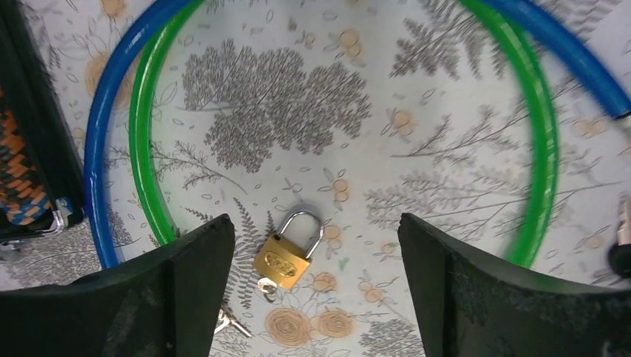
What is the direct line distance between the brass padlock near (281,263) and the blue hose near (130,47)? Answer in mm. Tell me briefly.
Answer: I'd say 178 mm.
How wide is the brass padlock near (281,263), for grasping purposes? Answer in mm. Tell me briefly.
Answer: I'd put it at 37 mm.
